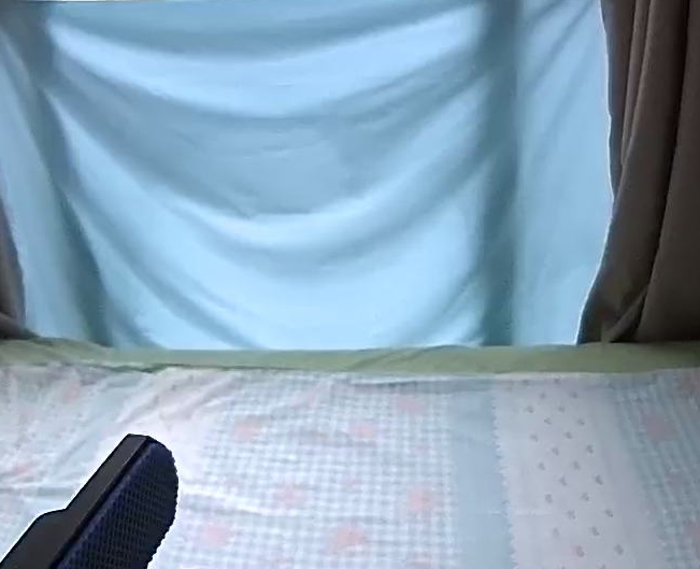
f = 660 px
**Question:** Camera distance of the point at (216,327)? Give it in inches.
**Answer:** 55.8 inches

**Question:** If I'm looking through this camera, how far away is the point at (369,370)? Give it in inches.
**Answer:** 43.1 inches

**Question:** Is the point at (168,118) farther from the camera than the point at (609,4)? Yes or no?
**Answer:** Yes

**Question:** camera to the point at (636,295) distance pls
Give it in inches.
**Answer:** 42.3 inches

